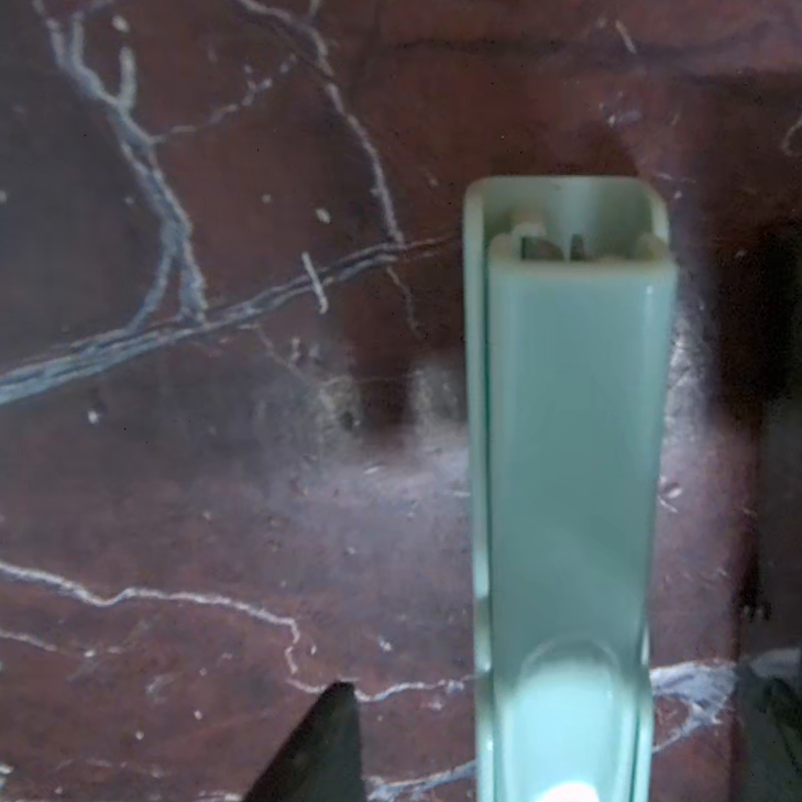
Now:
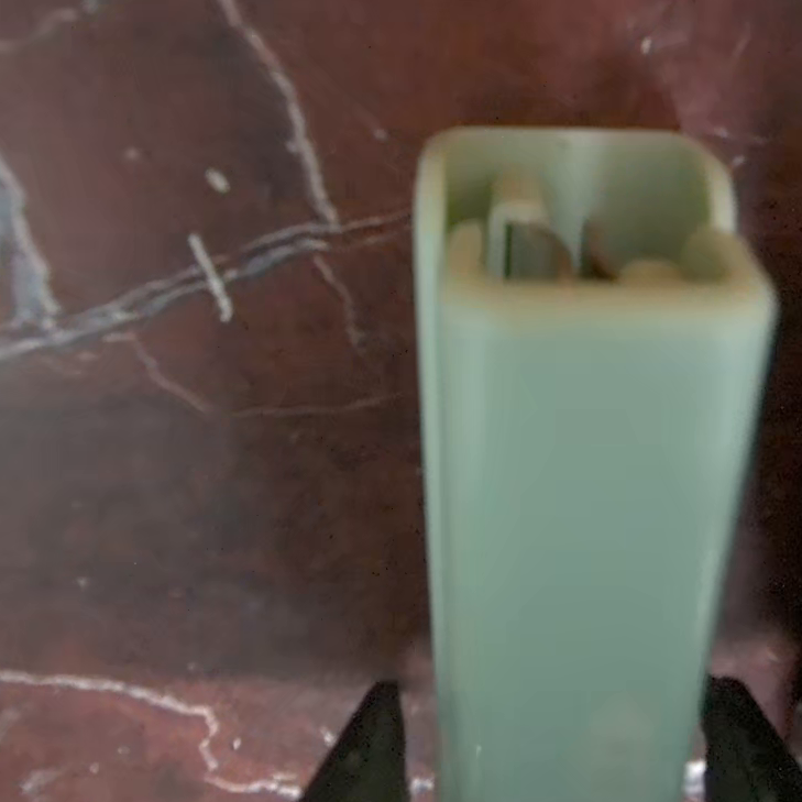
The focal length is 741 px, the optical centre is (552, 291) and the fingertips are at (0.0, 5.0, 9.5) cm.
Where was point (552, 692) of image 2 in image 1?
[555, 526]
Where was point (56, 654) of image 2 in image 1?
[183, 573]
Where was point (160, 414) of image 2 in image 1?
[273, 382]
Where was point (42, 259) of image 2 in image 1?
[200, 271]
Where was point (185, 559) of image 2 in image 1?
[284, 494]
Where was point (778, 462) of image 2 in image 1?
[724, 413]
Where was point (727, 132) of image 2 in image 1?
[669, 176]
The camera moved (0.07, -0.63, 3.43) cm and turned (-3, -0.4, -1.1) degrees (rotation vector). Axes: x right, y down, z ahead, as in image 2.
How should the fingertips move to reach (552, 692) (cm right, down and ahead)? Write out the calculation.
Same point in image 1: (555, 526)
Lens distortion: small
Corrected for the turn = (555, 526) rotated by (3, 0.4, 1.1) degrees = (556, 484)
Shift in y = 484 − 692 = -208 px
Pixels from centre = 484 − 291 = 193 px
Depth = (focal length × move down − pixels from centre × move ahead) / shift = (741 × (-0.63) − 193 × 3.43) / (-208) = (-466.83 − 661.99) / (-208) = -1128.82 / (-208) = 5.4 cm
Right of the camera = (x − centre x) × depth / focal length = (552 − 552) × 5.4 / 741 = 0.0 cm
Down from the camera = (y − centre y) × depth / focal length = (692 − 291) × 5.4 / 741 = 2.9 cm
Offset = (right, down, depth) − fingertips = (0.0, 2.9, 5.4) − (0.0, 5.0, 9.5) = (0.0, -2.1, -4.1) cm
Between the fingers? no
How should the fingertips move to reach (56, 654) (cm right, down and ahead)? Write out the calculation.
Same point in image 1: (183, 573)
Lens distortion: small
Corrected for the turn = (183, 573) rotated by (3, 0.4, 1.1) degrees = (191, 522)
Shift in x = 191 − 56 = 135 px
Pixels from centre = 191 − 552 = -361 px
Depth = (focal length × move right − pixels from centre × move ahead) / shift = (741 × 0.07 − (-361) × 3.43) / 135 = (51.87 − (-1238.23)) / 135 = 1290.1 / 135 = 9.6 cm
Right of the camera ≈ -6.4 cm
Down from the camera ≈ 4.4 cm
Offset = (right, down, depth) − fingertips = (-6.4, 4.4, 9.6) − (0.0, 5.0, 9.5) = (-6.4, -0.6, 0.1) cm
Between the fingers? no
